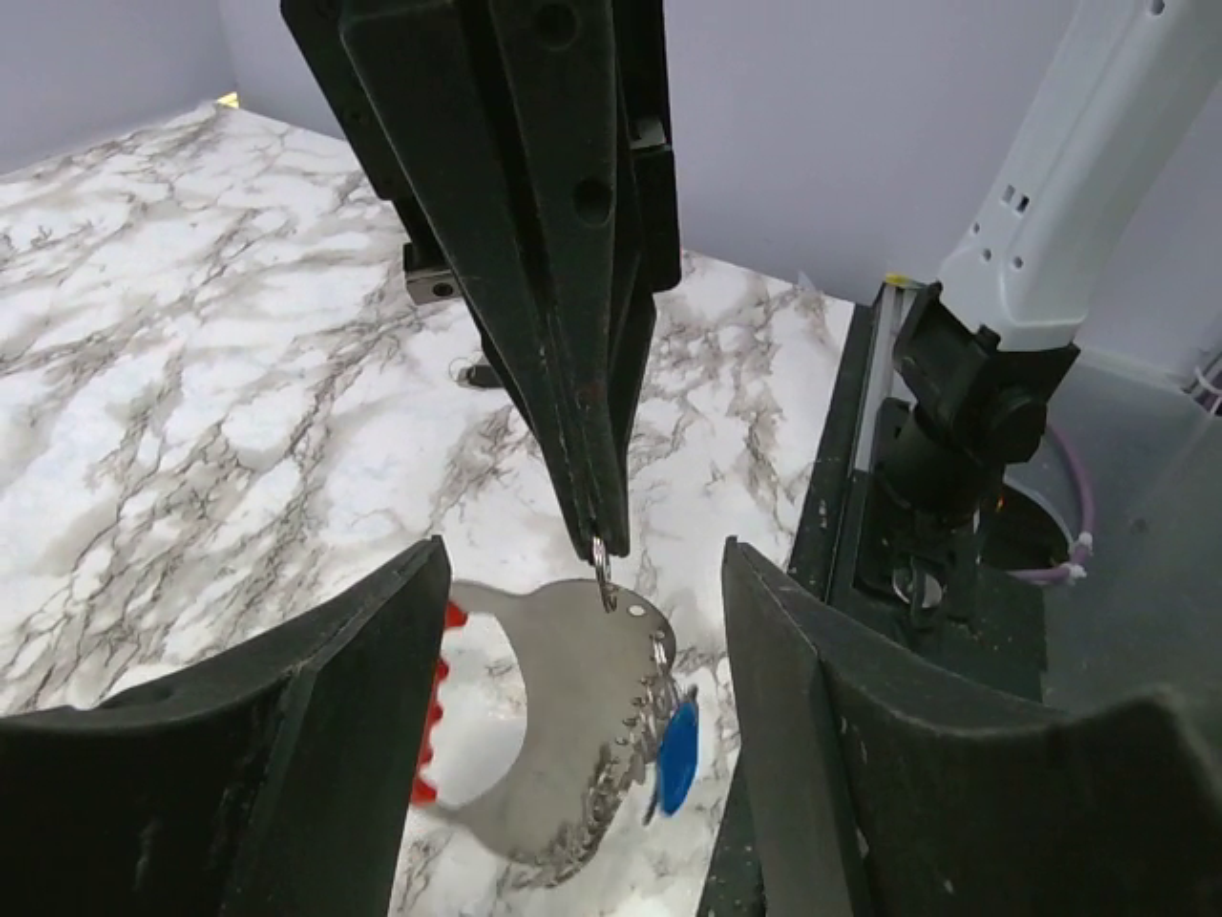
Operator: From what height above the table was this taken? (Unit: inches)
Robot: about 13 inches
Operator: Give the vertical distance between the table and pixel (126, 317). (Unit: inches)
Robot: about 0 inches
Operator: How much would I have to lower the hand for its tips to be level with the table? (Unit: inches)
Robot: about 8 inches
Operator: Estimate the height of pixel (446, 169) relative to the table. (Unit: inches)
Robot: about 11 inches
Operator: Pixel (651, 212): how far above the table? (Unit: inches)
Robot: about 10 inches
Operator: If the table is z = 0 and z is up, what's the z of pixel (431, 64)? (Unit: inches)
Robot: about 11 inches
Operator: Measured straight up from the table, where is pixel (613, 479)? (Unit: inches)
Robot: about 8 inches
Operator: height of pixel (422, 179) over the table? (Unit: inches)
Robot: about 11 inches
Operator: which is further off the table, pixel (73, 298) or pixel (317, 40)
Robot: pixel (317, 40)
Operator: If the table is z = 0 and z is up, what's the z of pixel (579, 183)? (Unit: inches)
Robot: about 11 inches
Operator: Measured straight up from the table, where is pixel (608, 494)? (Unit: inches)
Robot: about 8 inches
